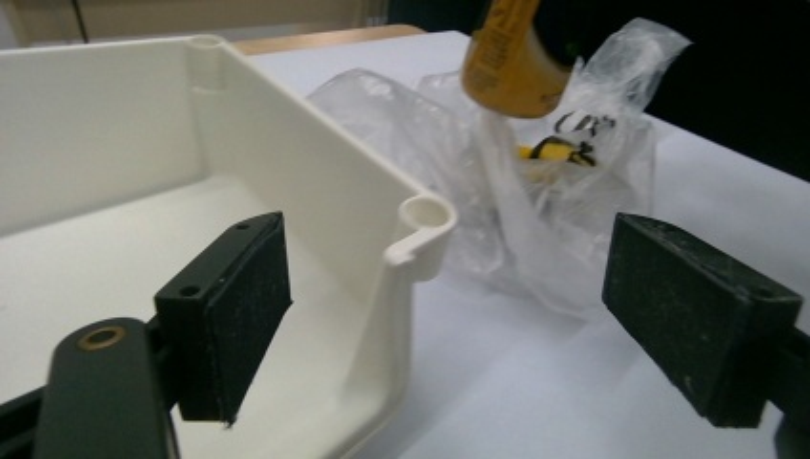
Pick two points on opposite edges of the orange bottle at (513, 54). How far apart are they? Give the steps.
True size ≈ 5.3 cm
Edges: (473, 41), (567, 72)
Apparent size = √((567 - 473)² + (72 - 41)²) = 99 px
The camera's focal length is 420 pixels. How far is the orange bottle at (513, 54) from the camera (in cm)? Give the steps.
Distance = focal length × true size / apparent size = 420 × 5.3 / 99 = 22.5 cm
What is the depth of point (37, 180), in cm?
20.5
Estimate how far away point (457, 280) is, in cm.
22.4
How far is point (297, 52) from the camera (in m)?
0.439
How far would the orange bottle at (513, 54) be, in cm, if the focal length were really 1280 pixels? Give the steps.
Distance = focal length × true size / apparent size = 1280 × 5.3 / 99 = 68.5 cm
